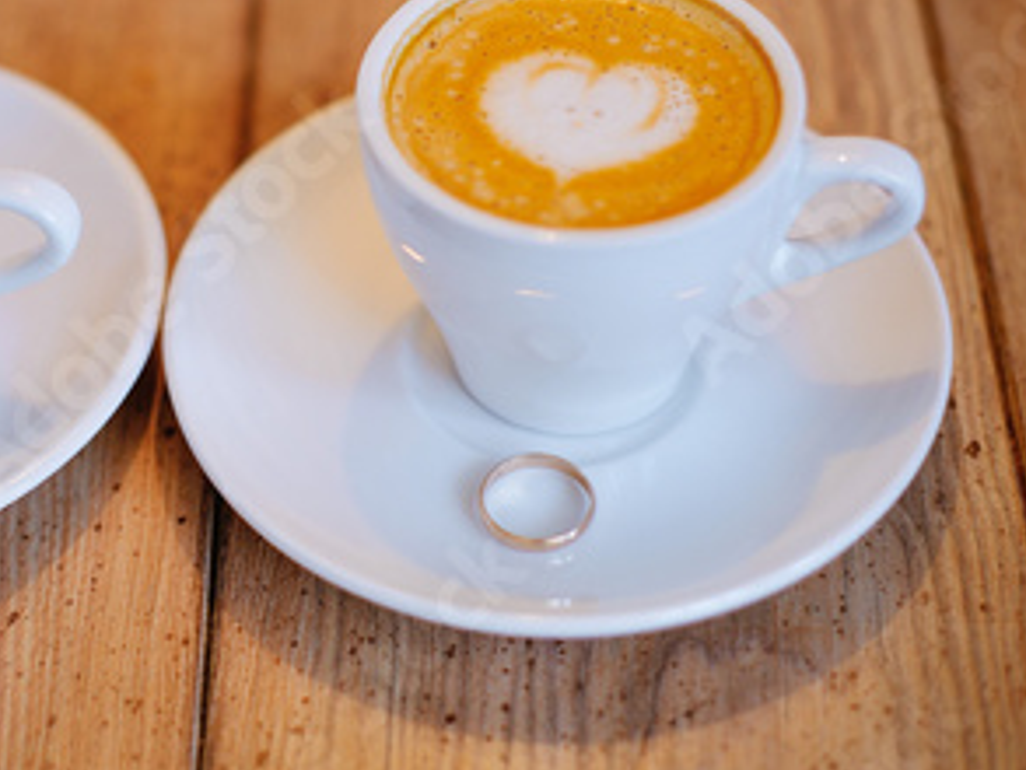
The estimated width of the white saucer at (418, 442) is 13.4 cm.
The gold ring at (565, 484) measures 2.0 cm across.
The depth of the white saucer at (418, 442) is 45.3 cm.
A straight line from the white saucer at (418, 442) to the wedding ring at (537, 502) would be 2.6 cm long.
